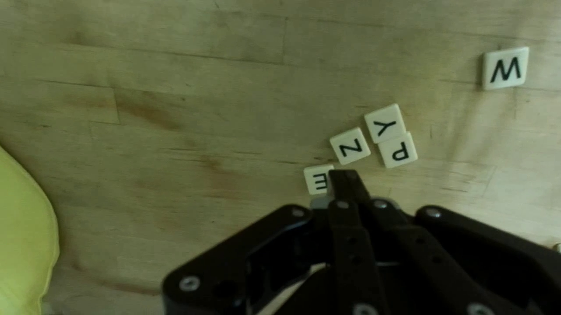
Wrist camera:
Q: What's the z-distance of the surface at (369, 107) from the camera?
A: Approx. 7.1 inches
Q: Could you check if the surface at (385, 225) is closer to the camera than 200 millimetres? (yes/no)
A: Yes
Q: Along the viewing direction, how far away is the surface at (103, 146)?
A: Approx. 8.2 inches
